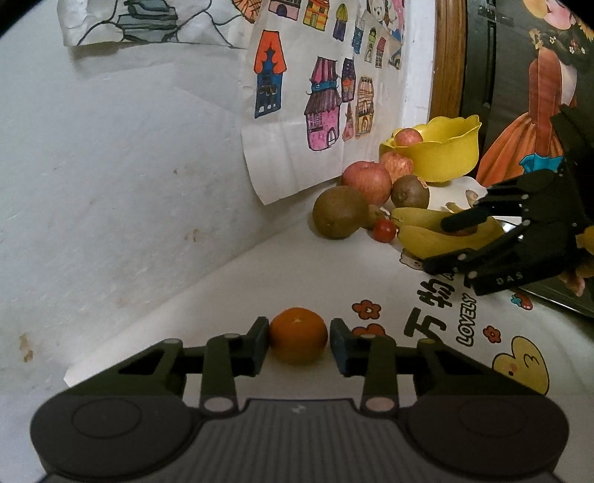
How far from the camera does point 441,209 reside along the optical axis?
1.283 ft

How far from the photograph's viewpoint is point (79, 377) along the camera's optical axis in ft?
0.374

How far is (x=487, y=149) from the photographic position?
0.712m

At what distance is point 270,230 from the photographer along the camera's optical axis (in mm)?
268

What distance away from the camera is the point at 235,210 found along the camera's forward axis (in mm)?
221

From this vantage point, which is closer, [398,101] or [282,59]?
[282,59]

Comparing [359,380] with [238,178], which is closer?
[359,380]

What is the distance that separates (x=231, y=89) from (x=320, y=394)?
0.684ft

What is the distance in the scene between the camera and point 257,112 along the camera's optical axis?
0.202 metres

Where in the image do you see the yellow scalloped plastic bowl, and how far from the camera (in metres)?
(438, 154), 0.419 metres

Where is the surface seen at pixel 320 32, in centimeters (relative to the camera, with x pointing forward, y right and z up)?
(21.5, 2.2, 23.3)

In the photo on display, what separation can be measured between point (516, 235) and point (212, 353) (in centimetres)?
21.0

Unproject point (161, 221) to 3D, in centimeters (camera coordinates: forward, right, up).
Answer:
(16.4, -9.0, 2.4)

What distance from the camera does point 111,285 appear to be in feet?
0.468

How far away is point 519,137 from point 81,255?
3.575 ft

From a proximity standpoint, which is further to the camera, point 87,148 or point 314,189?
point 314,189

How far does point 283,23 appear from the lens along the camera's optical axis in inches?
6.90

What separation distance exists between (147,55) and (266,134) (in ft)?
0.417
